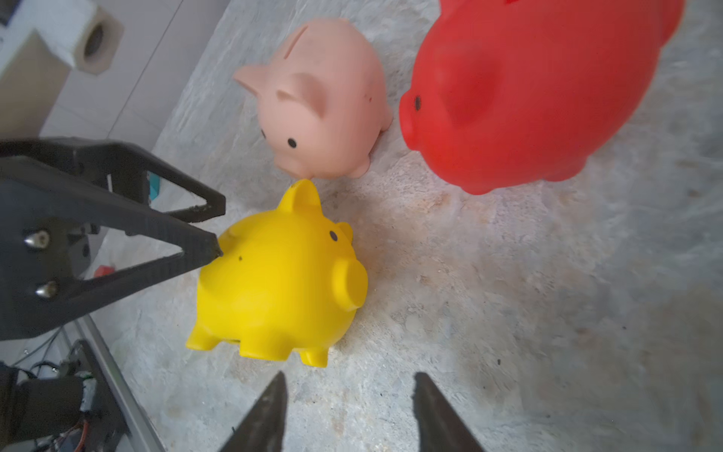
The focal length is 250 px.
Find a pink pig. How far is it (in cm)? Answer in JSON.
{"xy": [320, 90], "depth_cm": 17.8}
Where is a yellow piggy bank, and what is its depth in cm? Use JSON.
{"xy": [282, 292], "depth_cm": 14.5}
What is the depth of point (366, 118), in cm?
20.5
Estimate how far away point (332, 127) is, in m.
0.190
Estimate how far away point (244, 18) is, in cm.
49.4
